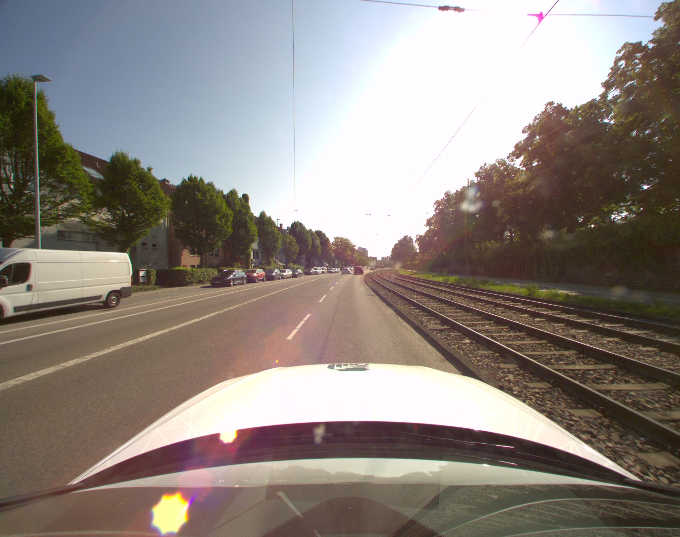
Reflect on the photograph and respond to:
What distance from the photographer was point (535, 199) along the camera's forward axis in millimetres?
23052

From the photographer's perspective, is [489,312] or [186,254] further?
[186,254]

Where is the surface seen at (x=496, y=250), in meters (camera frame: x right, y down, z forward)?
(15.21, -1.64, 25.53)

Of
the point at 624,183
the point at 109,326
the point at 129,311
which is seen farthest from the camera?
the point at 624,183

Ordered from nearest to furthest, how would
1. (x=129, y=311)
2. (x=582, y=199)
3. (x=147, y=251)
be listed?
(x=129, y=311) < (x=582, y=199) < (x=147, y=251)

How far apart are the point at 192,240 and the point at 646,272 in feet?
103

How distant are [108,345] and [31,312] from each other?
6.65 metres

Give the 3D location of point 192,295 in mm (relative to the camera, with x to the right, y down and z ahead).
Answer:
(-9595, 1754, 15994)

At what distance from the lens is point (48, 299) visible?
8944 mm

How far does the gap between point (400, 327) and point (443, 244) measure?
47649mm

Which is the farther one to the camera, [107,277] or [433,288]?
[433,288]

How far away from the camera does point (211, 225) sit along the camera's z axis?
24.8 m

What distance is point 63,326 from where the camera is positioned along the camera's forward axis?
7534mm

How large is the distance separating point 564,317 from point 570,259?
494 inches

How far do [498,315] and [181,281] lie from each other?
23823 millimetres

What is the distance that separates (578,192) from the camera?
838 inches

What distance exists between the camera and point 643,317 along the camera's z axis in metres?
6.91

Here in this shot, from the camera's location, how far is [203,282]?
24977mm

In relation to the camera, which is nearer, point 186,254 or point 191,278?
point 191,278

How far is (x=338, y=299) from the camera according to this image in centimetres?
1171

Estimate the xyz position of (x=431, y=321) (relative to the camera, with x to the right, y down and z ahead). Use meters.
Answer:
(2.42, 1.50, 7.10)

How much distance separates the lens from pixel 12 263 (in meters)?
8.00

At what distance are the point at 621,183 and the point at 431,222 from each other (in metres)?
52.1
